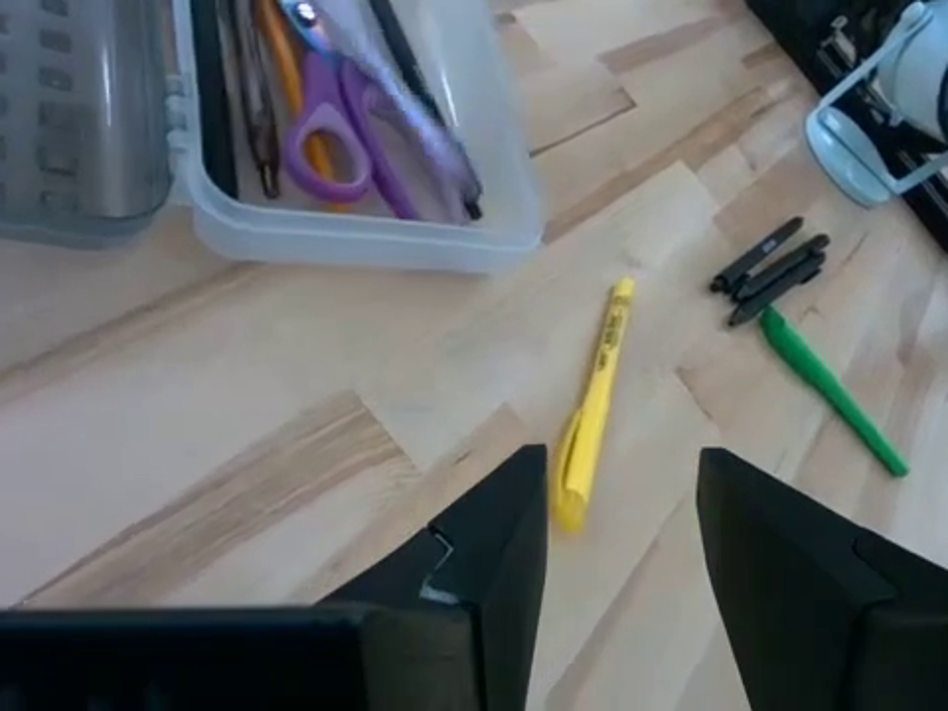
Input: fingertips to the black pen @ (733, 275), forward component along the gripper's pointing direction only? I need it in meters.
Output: 0.289 meters
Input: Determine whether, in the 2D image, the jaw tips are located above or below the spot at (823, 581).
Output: above
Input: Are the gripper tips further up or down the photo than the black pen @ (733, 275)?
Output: down
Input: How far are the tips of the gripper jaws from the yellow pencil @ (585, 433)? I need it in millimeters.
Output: 167 millimeters
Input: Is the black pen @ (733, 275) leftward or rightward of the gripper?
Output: right
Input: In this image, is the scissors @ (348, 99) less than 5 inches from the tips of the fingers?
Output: no
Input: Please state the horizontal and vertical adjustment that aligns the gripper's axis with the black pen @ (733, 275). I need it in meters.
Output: 0.091 meters right and 0.028 meters down
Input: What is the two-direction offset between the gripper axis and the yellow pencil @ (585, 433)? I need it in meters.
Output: 0.002 meters left and 0.068 meters down
